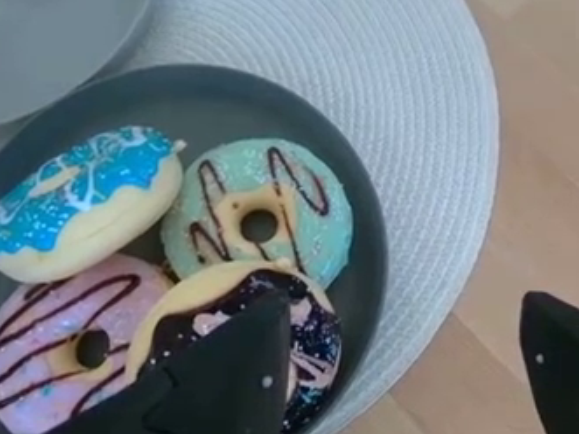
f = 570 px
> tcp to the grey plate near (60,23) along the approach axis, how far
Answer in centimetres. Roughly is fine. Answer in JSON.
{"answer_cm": 23}
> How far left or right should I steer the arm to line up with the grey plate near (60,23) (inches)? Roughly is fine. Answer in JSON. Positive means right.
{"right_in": -7}
